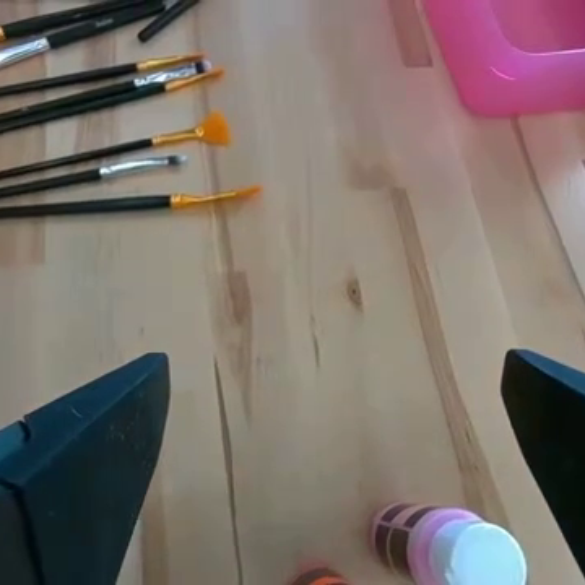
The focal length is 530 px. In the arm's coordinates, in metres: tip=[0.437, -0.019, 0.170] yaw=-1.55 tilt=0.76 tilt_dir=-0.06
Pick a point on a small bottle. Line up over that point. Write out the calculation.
Small bottle: pixel (450, 545)
Where the gripper would land: (295, 457)
Error right in the image: about 0.047 m
Error up in the image: about -0.037 m
Image right, in the arm's axes = (cos(yaw), sin(yaw)) = (cos(-1.55), sin(-1.55)) = (0.021, -1.000)
Image up, in the arm's axes = (-sin(yaw), cos(yaw)) = (1.000, 0.021)
Move = error right * image right + error up * image up = 0.047 * (0.021, -1.000) + (-0.037) * (1.000, 0.021) = (-0.036, -0.048) m
Target = tip + move = (0.437, -0.019) + (-0.036, -0.048) = (0.401, -0.067) m
Length of the move = sqrt((-0.036)^2 + (-0.048)^2) = 0.060 m
Already lined up (within 0.02 m)? 0.060 >= 0.02, so no
